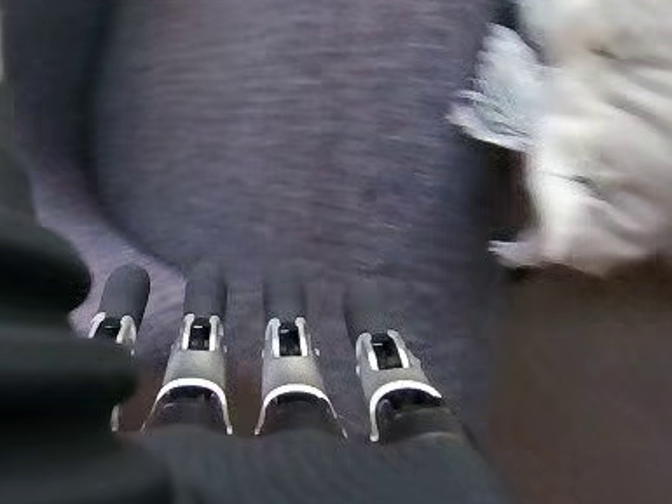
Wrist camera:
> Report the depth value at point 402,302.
Close to 38.3 centimeters.
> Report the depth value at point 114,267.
Close to 50.4 centimeters.
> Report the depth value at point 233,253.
Close to 47.4 centimeters.
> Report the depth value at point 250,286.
Close to 46.0 centimeters.
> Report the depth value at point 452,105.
Close to 37.5 centimeters.
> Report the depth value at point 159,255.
Close to 55.1 centimeters.
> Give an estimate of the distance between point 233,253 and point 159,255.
That's roughly 12.1 centimeters.
